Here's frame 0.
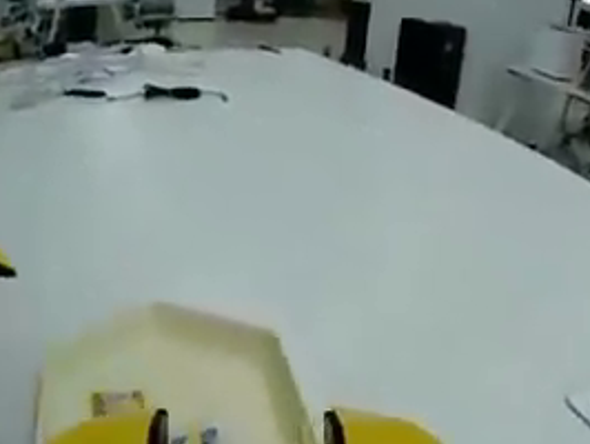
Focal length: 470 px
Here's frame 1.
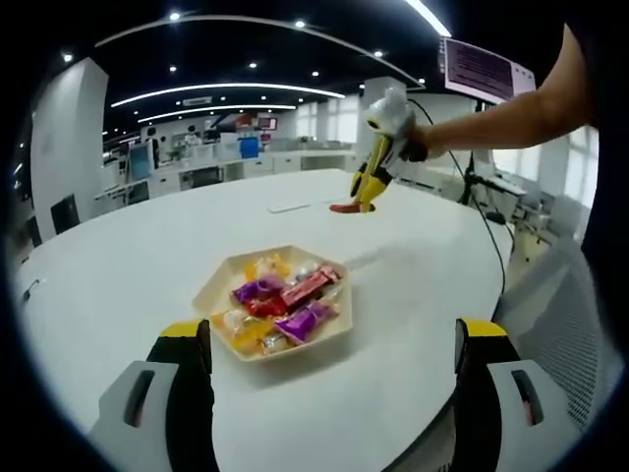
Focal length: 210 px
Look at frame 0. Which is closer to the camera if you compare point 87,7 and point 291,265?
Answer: When point 87,7 and point 291,265 are compared by distance to the camera, the closer is point 291,265.
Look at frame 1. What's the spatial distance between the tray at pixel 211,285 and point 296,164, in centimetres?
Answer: In the real scene, the tray at pixel 211,285 and point 296,164 are separated by 265.3 cm, point to point.
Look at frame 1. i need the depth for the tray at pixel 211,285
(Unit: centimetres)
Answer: The range from the camera to the tray at pixel 211,285 is 25.5 cm.
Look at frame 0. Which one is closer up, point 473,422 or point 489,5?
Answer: Of point 473,422 and point 489,5, the lower depth value goes to point 473,422.
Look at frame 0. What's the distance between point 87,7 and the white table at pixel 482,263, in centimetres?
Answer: As the crow flies, point 87,7 to the white table at pixel 482,263 is 537.2 cm.
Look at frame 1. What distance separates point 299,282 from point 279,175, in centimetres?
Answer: Point 299,282 and point 279,175 are 100.2 cm apart.
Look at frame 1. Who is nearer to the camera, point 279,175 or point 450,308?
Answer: Comparing point 279,175 and point 450,308, the smaller distance from the camera belongs to point 450,308.
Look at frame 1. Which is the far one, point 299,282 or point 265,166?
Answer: Of point 299,282 and point 265,166, the camera is farther from point 265,166.
